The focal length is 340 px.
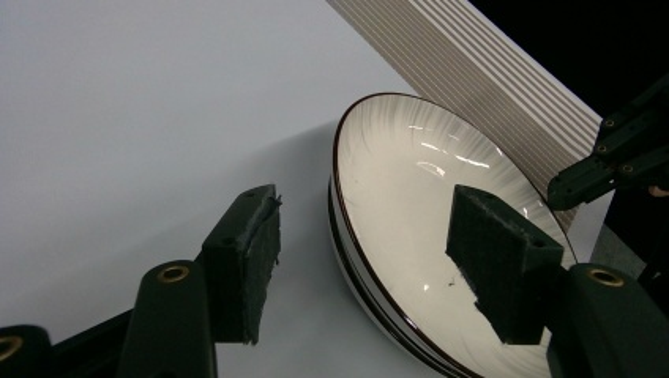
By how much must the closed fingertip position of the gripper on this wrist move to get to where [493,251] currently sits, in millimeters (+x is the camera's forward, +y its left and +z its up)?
(-32, -28, -7)

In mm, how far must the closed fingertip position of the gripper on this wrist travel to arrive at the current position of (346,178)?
93

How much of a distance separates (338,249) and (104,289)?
107 mm

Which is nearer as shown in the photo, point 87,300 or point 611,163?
point 87,300

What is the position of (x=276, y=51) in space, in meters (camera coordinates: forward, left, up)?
(0.291, 0.049, 0.118)

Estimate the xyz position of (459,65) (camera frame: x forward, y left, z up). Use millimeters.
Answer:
(417, -153, 152)

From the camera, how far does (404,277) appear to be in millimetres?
204

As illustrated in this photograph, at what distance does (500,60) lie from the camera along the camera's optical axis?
0.478m

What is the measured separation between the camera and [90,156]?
0.180 metres

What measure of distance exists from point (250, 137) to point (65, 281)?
0.127 metres

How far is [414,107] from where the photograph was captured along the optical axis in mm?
246

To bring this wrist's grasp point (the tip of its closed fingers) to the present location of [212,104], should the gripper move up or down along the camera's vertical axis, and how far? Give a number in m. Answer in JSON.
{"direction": "up", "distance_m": 0.065}

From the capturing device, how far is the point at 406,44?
1.280 ft

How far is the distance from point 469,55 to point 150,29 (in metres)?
0.370

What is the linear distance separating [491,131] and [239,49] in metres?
0.264

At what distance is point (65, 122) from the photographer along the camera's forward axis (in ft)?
0.602

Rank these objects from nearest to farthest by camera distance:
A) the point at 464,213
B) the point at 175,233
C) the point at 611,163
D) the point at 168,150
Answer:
the point at 464,213 → the point at 175,233 → the point at 168,150 → the point at 611,163

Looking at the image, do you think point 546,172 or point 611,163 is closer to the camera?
point 611,163

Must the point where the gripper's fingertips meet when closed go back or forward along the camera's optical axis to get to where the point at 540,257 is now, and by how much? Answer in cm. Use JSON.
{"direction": "back", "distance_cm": 4.3}

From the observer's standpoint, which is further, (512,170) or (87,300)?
(512,170)

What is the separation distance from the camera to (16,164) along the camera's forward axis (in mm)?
163

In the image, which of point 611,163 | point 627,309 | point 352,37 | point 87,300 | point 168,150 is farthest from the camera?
point 352,37

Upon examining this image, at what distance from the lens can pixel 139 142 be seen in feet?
0.642

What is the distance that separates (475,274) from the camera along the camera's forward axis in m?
0.089

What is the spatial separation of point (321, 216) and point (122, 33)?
18.6cm

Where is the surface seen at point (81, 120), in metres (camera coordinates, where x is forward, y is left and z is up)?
(0.188, 0.140, 0.038)
